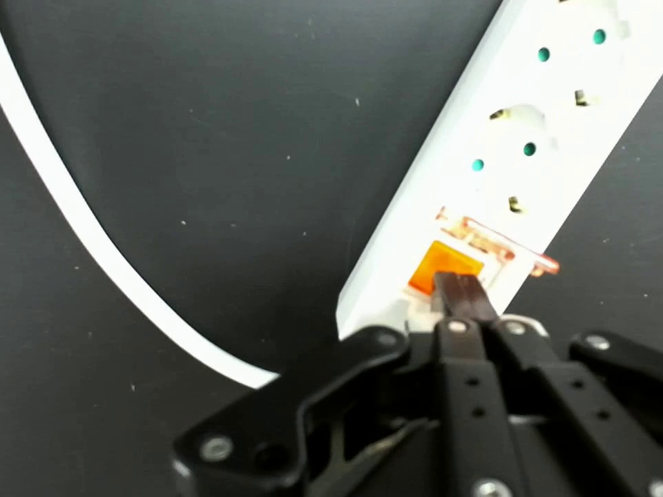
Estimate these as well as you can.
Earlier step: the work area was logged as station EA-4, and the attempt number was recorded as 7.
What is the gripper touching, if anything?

It looks like the orange switch.

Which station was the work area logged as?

The work area was logged as station EA-4.

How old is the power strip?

I can't tell its age from the photo.

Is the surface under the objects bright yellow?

No, the surface is dark, close to black.

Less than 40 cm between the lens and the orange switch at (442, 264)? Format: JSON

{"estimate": true}

